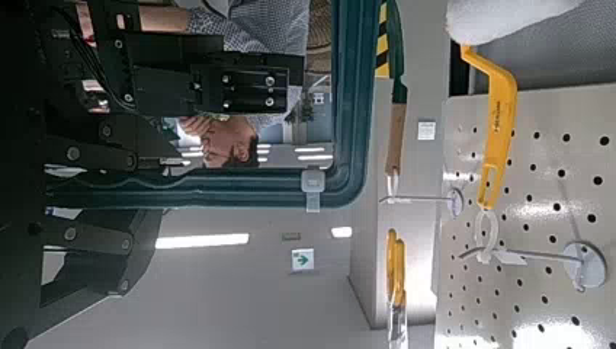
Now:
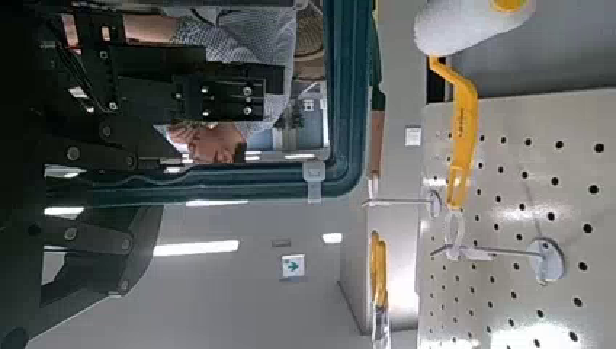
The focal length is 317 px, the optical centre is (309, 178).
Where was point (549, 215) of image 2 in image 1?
[590, 217]
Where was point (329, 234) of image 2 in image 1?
[338, 228]
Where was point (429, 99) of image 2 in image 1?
[451, 92]
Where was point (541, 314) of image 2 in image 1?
[576, 322]
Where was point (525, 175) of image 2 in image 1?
[561, 173]
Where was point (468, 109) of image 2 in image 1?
[506, 102]
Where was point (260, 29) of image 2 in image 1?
[273, 21]
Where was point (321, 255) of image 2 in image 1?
[331, 249]
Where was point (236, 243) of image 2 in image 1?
[245, 236]
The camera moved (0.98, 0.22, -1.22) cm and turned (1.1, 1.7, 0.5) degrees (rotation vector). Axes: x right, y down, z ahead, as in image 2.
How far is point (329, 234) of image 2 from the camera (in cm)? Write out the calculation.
Match in image 1: (338, 228)
Lens distortion: small
Corrected for the turn = (338, 228) rotated by (-1.1, -1.7, -0.5) degrees = (329, 234)
Disparity in x = 329 − 329 = 0 px, too small to triangulate
Depth ≈ 386.0 cm
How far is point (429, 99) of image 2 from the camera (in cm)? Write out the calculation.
Match in image 1: (451, 92)
Lens distortion: small
Corrected for the turn = (451, 92) rotated by (-1.1, -1.7, -0.5) degrees = (438, 98)
Disparity in x = 438 − 429 = 9 px, too small to triangulate
Depth ≈ 45.3 cm
